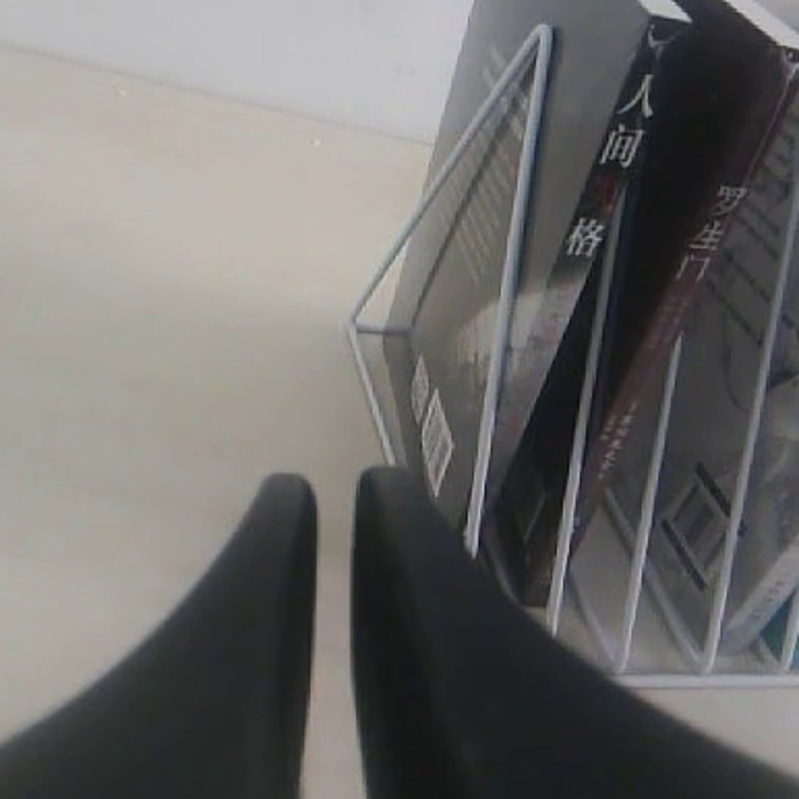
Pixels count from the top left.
- How far apart sideways are the gripper tips and the rack at pixel (x=613, y=611), and in what direction?
- 0.101 metres to the right.
- How much higher or lower than the tool line is the rack at pixel (x=613, y=611), as seen by the wrist camera?
- 0.162 metres down.
- Compute the distance along the gripper's forward axis from the finger tips to the rack at pixel (x=613, y=611).
- 0.215 metres.
